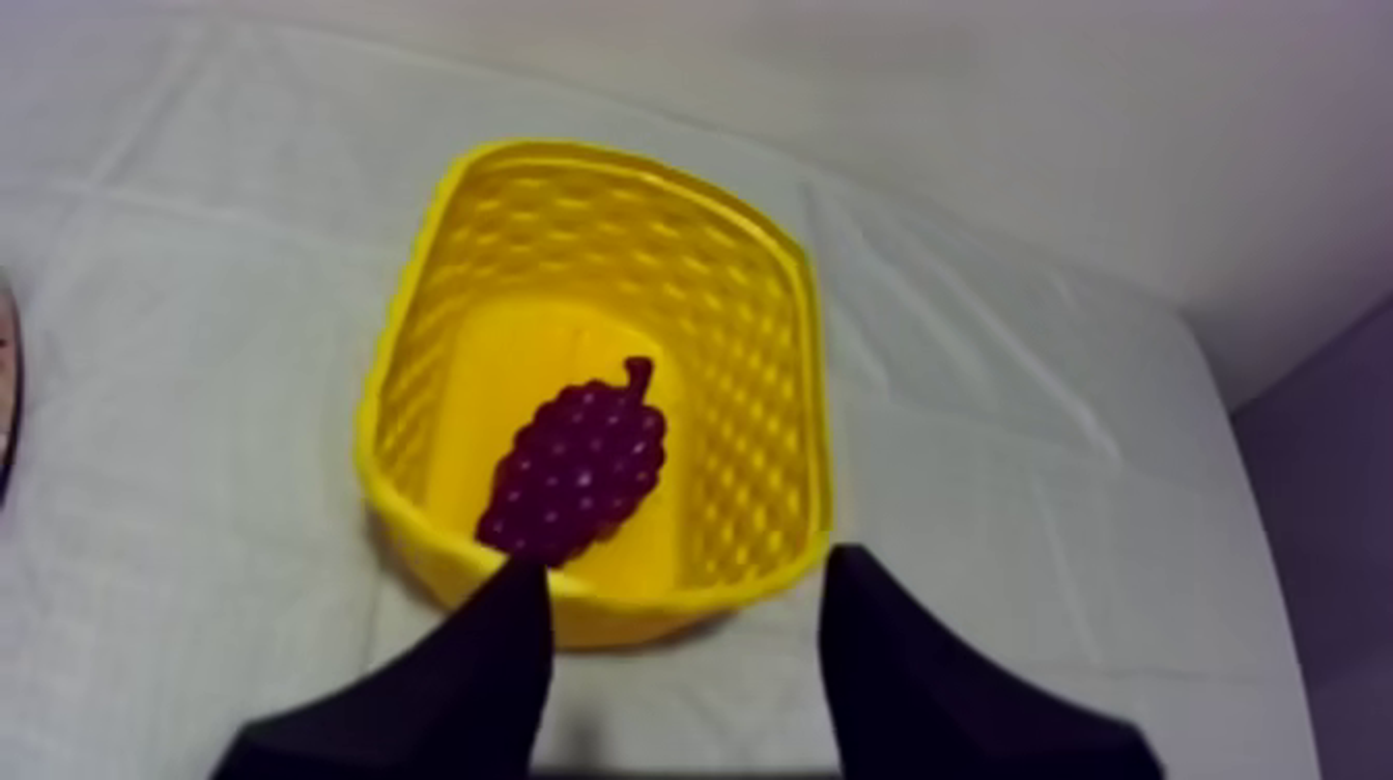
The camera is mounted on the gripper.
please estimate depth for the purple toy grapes 0.351 m from the camera.
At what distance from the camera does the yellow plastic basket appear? Depth: 0.421 m.
